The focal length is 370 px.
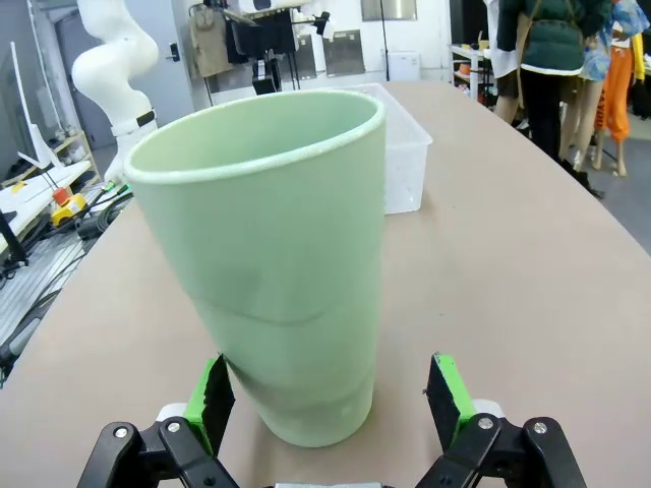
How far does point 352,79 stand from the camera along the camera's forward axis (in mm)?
3652

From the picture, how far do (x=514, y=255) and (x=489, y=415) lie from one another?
22.0 centimetres

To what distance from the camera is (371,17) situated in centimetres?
325.8

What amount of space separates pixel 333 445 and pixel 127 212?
415mm

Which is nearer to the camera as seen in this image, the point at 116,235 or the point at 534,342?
the point at 534,342

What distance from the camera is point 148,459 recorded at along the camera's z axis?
8.6cm

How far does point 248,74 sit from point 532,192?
154.03 inches

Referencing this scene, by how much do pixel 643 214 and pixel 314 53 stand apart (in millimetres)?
3324

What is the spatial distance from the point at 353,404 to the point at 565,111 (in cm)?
241.1

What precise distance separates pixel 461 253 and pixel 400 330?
0.099 meters

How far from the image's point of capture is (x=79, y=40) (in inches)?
124.32

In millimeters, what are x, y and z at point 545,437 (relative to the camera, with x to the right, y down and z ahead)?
(59, 48, 79)

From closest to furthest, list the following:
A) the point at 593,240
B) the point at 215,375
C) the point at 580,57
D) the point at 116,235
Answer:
the point at 215,375 < the point at 593,240 < the point at 116,235 < the point at 580,57

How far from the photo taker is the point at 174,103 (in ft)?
11.275

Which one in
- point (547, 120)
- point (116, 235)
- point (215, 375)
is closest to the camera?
point (215, 375)

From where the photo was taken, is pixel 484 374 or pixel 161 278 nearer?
pixel 484 374

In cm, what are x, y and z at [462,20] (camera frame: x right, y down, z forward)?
(146.6, -255.3, 324.9)

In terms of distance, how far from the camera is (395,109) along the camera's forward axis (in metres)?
0.406

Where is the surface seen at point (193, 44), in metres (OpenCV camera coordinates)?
(-1.348, -2.158, 3.163)

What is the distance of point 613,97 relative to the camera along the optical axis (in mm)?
1814

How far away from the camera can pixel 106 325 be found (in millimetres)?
274

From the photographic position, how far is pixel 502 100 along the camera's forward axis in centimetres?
195.8

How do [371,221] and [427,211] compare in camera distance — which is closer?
[371,221]
